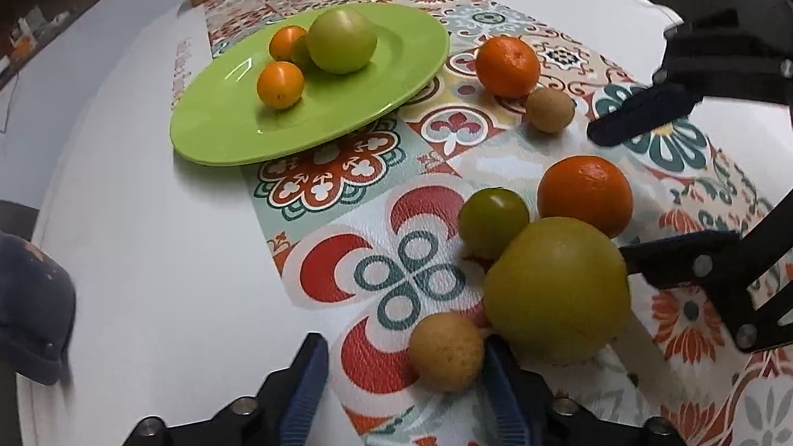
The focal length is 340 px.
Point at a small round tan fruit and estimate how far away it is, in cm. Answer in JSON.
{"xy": [446, 352], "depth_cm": 10.7}
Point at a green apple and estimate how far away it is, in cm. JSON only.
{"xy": [342, 40], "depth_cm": 18.7}
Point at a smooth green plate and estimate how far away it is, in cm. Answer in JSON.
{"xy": [217, 134], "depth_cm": 19.4}
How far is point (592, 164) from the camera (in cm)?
11.8
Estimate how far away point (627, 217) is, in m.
0.119
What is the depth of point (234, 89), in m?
0.237
